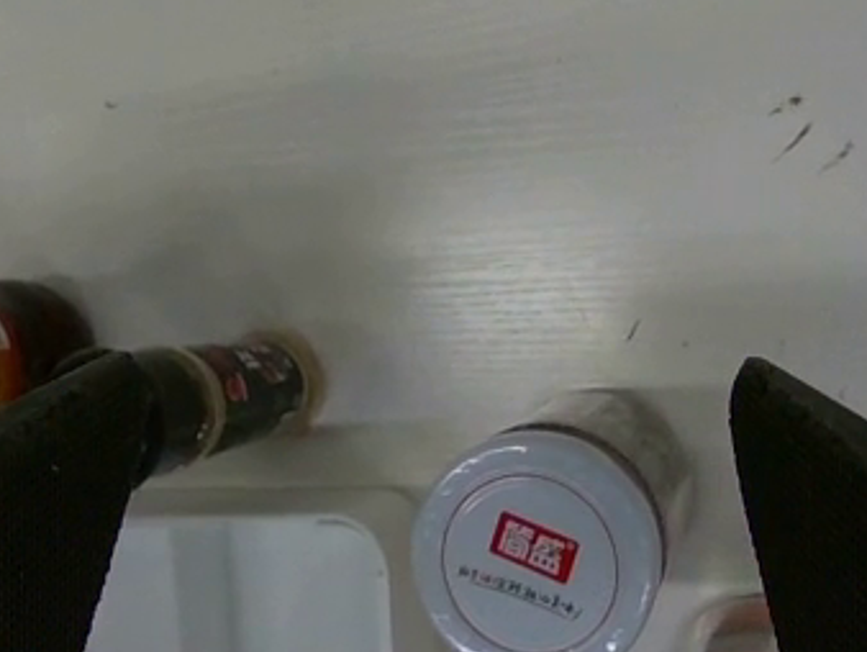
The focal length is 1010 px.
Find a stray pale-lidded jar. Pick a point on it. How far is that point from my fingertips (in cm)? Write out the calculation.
Where the fingertips would meet: at (434, 379), depth ≈ 14.9 cm
Stray pale-lidded jar: at (539, 540), depth ≈ 24.3 cm
Forward = object depth - fingertip depth = 24.3 - 14.9 = 9.4 cm
Right of the fingertips ≈ 2.2 cm
Down from the fingertips ≈ 5.1 cm
Total distance = √(forward² + right² + down²) = √(9.4² + 2.2² + 5.1²) = 10.9 cm
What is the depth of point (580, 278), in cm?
33.7
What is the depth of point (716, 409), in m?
0.323
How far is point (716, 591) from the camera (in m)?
0.322
